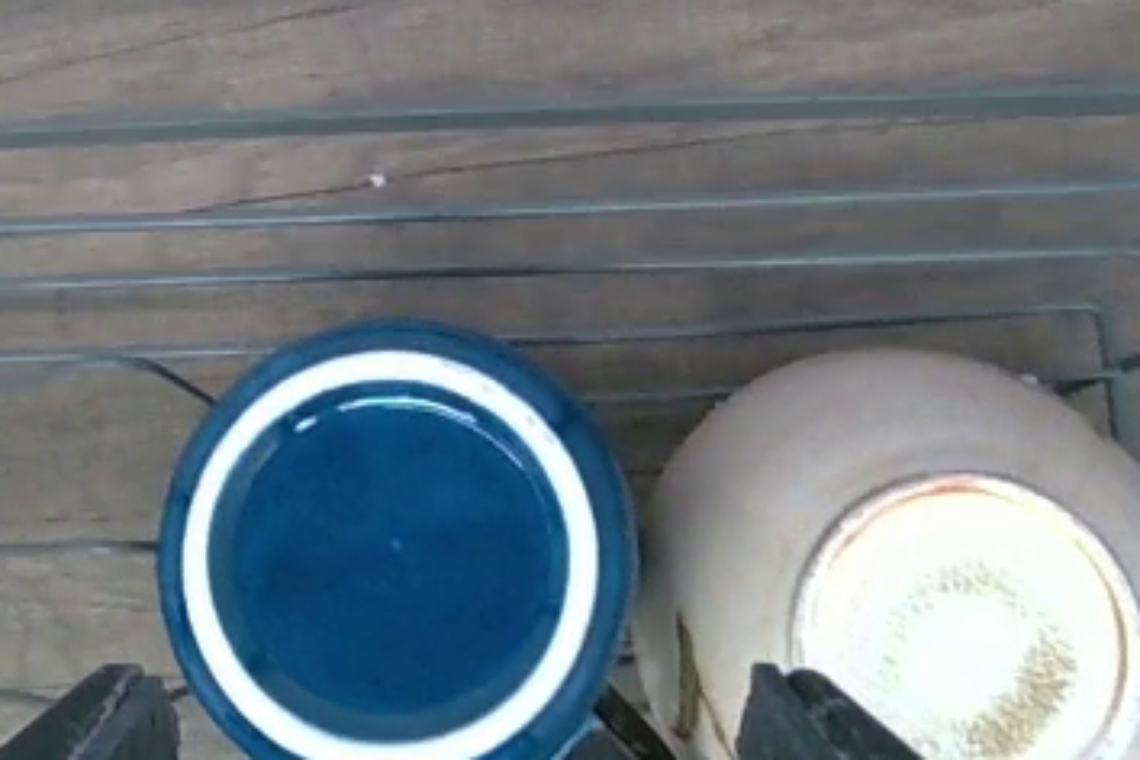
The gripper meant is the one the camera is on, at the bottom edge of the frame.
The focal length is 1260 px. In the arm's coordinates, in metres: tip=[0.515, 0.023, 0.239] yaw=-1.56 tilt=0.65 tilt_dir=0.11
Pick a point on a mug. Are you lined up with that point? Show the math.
Mug: pixel (397, 539)
Spot straight below the gripper: (508, 645)
Offset right in the picture ≈ -0.019 m
Offset up in the picture ≈ 0.017 m
Picture right, in the arm's axes = (cos(yaw), sin(yaw)) = (cos(-1.56), sin(-1.56)) = (0.011, -1.000)
Picture up, in the arm's axes = (-sin(yaw), cos(yaw)) = (1.000, 0.011)
Move = offset right × picture right + offset up × picture up = -0.019 × (0.011, -1.000) + 0.017 × (1.000, 0.011) = (0.017, 0.019) m
New position = tip + move = (0.515, 0.023) + (0.017, 0.019) = (0.532, 0.042) m
Distance to move = √(0.017² + 0.019²) = 0.025 m
Lined up (within 0.02 m)? 0.025 ≥ 0.02, so no
